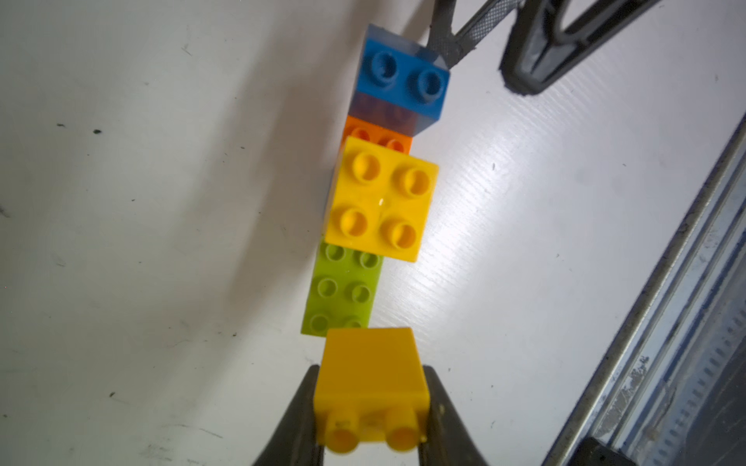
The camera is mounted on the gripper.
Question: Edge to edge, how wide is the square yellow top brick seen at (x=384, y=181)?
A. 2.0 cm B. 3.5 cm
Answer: B.

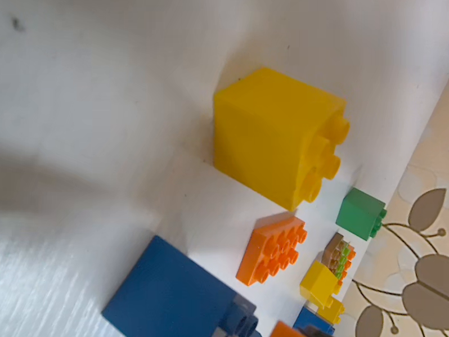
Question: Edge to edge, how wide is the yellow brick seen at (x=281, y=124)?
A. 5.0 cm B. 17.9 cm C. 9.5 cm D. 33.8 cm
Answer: A.

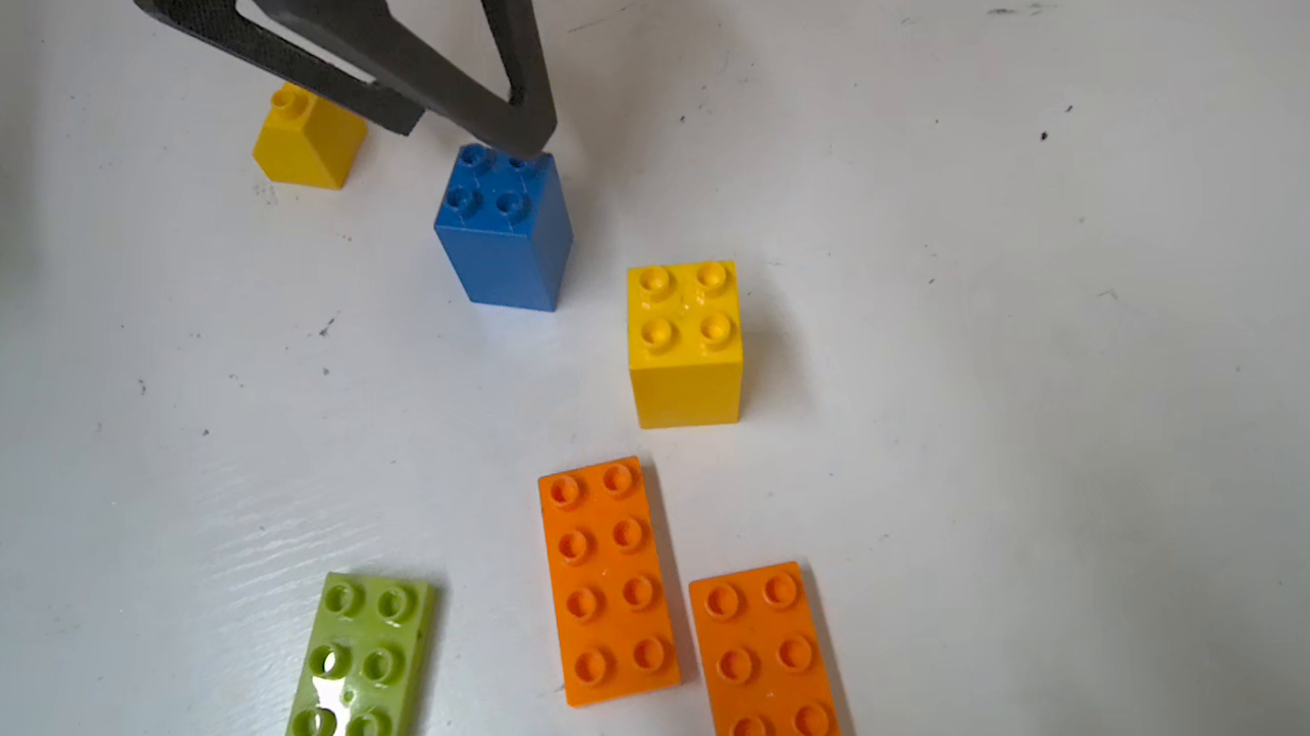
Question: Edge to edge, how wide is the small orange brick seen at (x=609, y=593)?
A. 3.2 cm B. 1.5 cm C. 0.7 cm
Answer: A.

